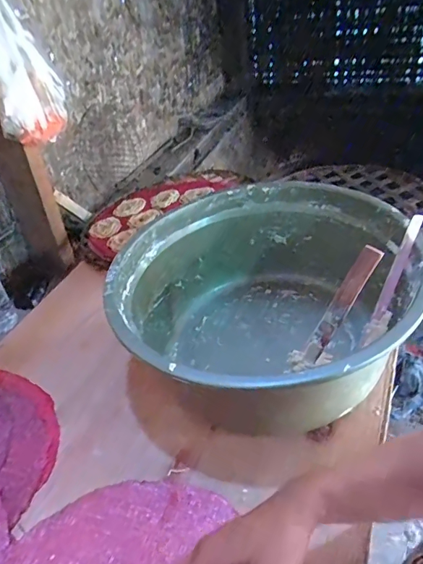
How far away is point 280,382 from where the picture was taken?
43.9 centimetres

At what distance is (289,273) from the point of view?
31.87 inches

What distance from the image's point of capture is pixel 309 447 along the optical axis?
56.8cm

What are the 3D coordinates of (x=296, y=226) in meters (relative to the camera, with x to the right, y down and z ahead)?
(0.147, -0.095, 0.777)

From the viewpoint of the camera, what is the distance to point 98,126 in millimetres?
1340

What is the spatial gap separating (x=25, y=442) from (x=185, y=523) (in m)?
0.258

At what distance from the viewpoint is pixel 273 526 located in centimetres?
33.8

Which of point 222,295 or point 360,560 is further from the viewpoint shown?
point 222,295

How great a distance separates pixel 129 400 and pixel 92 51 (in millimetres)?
1016

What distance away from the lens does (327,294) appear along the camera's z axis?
758 millimetres

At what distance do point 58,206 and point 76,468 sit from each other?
2.253 ft

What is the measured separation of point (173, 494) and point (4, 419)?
288 millimetres

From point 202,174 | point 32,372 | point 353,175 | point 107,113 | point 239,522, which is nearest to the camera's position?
point 239,522

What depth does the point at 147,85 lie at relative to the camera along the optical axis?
5.015ft

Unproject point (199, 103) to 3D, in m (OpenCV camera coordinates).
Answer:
(-0.048, -0.736, 1.906)

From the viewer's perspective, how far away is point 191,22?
71.66 inches

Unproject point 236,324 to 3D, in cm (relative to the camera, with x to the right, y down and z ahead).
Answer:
(4.4, 7.3, 75.9)

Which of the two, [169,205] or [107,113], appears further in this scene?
[107,113]

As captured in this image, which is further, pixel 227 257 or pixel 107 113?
pixel 107 113

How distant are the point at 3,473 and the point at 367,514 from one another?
46.2 centimetres

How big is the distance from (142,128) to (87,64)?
33.9 centimetres

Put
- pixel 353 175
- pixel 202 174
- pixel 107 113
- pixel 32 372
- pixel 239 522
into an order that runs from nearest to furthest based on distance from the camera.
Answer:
pixel 239 522, pixel 32 372, pixel 353 175, pixel 202 174, pixel 107 113

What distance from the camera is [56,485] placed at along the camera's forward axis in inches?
22.44
